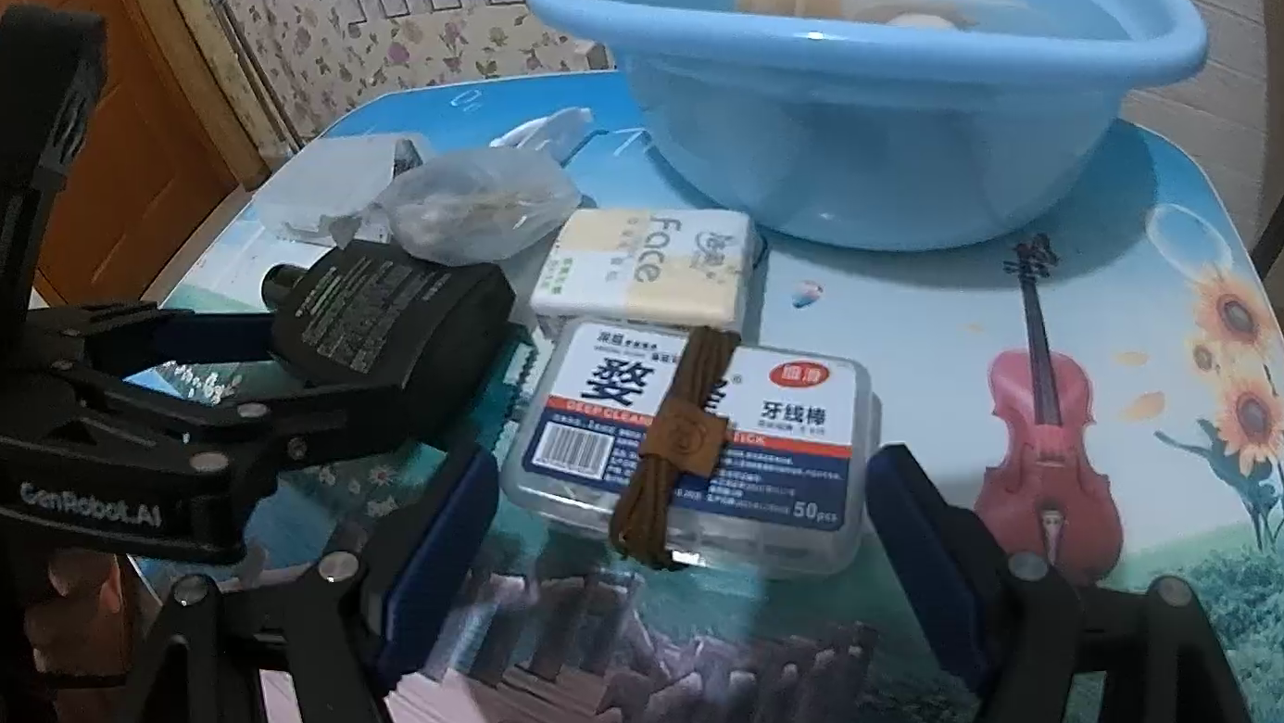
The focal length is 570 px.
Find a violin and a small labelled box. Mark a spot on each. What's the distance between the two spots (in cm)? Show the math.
Violin: pixel (1047, 501), depth ≈ 12.0 cm
Small labelled box: pixel (645, 267), depth ≈ 16.8 cm
Offset across the image ≈ 12.4 cm
Depth offset = 16.8 − 12.0 = 4.8 cm
Total distance = √(offset across the image² + depth offset²) = √(12.4² + 4.8²) = 13.3 cm
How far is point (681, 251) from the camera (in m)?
0.171
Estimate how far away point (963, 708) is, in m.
0.090
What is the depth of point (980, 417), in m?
0.141
